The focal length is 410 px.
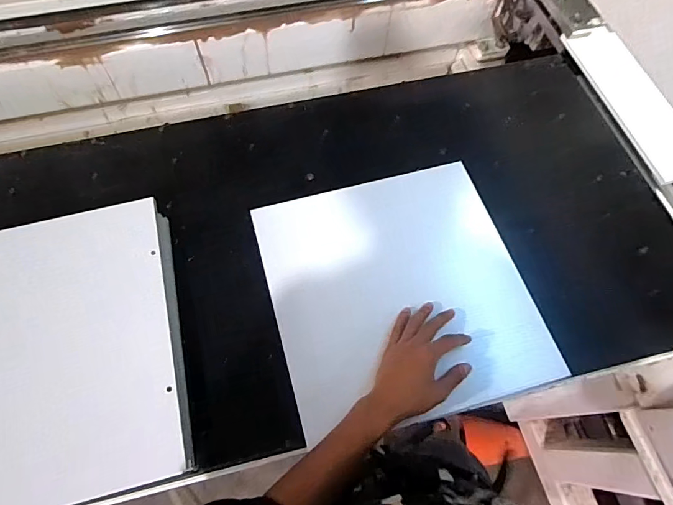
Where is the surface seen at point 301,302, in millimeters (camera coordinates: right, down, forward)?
(-54, 76, 619)

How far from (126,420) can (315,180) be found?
1243 mm

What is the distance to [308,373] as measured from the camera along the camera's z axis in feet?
1.91

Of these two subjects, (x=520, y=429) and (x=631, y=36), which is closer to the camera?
(x=631, y=36)

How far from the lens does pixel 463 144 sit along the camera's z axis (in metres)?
0.76

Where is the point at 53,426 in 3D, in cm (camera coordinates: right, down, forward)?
(-86.4, 53.1, 120.3)

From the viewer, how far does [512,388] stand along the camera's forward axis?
23.01 inches

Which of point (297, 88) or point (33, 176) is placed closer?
point (33, 176)

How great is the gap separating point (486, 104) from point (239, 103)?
63.7cm

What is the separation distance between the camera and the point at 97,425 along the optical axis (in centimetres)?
135.4

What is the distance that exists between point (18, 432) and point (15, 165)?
32.61 inches

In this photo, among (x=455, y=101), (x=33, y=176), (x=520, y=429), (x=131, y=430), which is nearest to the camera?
(x=33, y=176)

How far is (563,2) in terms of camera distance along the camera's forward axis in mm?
878

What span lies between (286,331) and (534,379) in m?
0.35

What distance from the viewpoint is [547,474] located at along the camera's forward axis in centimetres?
122.1

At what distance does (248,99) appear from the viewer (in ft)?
3.62

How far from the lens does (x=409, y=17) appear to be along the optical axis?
101.1 centimetres

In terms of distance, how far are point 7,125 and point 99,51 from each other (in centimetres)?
34.9

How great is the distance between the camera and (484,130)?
2.536 feet

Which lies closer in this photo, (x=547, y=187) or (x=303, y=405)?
(x=303, y=405)

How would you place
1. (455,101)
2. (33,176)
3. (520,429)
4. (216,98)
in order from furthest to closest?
(520,429) → (216,98) → (455,101) → (33,176)

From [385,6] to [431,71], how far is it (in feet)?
0.94

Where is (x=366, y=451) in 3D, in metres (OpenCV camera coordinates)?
(0.035, 0.234, 0.483)
